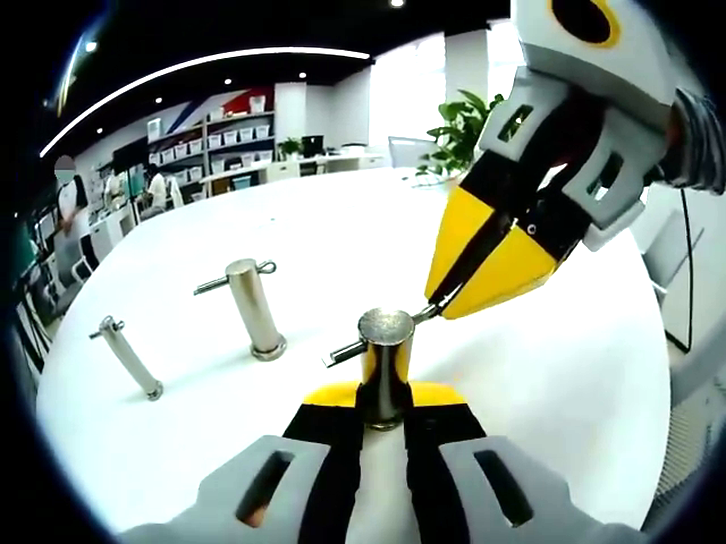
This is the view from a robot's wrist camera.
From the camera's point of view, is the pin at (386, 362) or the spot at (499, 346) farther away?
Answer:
spot at (499, 346)
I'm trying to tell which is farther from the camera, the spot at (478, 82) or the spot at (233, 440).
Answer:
spot at (478, 82)
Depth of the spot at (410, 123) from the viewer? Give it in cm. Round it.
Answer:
308
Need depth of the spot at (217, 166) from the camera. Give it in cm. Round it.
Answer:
362
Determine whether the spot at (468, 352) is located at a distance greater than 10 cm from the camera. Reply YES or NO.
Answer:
YES
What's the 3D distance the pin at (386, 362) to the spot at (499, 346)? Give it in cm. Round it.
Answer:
11
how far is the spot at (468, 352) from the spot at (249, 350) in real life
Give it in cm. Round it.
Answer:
15
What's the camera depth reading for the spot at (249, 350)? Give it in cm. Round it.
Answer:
15
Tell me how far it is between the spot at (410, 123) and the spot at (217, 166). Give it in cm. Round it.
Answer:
372
